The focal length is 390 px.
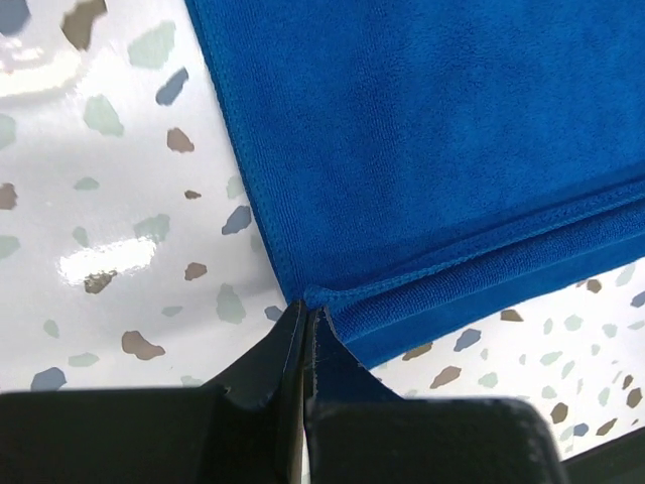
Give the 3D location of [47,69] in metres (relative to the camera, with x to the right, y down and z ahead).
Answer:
(-0.099, -0.062, 0.136)

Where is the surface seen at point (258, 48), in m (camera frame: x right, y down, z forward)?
(-0.027, -0.074, 0.148)

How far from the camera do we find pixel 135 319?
17.2 centimetres

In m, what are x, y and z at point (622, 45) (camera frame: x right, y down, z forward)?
(0.138, -0.094, 0.183)

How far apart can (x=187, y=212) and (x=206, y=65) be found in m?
0.058

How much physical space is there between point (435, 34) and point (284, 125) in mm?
73

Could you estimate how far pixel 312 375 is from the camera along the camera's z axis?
8.1 cm

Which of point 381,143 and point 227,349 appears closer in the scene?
point 381,143

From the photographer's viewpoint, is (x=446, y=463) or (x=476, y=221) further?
(x=476, y=221)

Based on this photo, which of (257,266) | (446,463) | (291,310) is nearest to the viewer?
(446,463)

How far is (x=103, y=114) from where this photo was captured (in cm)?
14.5

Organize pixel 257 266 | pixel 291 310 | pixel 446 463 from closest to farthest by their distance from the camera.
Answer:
pixel 446 463
pixel 291 310
pixel 257 266

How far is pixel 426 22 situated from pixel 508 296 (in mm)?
139

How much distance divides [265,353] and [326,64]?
0.115 meters

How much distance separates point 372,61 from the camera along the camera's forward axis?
0.158 m

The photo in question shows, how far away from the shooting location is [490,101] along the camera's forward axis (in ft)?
0.572

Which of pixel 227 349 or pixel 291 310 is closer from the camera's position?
pixel 291 310

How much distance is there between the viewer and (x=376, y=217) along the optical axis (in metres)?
0.175

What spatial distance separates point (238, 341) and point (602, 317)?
23.4cm

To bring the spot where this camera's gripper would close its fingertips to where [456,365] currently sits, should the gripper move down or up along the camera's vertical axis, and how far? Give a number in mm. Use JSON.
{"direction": "down", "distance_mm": 47}

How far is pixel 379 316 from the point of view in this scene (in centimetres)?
17.7

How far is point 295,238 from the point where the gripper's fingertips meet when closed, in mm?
35

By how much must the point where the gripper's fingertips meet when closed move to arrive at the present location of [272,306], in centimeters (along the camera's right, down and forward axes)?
(-1.9, 0.5, 4.0)

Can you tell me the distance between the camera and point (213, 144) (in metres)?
0.159

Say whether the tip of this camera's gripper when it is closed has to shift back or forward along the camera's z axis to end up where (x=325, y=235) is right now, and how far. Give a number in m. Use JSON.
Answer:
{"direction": "forward", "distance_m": 0.024}

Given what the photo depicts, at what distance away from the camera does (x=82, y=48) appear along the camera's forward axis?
0.137 m

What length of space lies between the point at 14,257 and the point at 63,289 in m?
0.021
